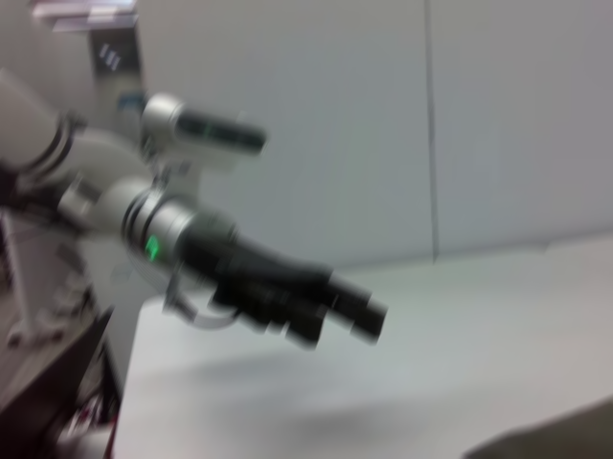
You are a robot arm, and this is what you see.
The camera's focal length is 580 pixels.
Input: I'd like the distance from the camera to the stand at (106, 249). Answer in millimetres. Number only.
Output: 1629
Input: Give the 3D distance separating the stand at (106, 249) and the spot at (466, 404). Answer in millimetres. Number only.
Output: 1375
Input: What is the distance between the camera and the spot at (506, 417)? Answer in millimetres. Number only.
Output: 421
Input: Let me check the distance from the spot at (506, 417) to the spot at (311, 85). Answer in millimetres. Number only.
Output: 537
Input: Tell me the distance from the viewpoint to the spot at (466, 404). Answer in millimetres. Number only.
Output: 443
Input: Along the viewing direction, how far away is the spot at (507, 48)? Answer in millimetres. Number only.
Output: 862
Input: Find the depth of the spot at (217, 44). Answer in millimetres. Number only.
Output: 777
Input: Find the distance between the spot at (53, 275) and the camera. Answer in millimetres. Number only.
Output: 2813
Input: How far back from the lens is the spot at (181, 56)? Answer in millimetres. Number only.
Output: 770
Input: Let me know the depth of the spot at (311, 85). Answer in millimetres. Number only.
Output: 813
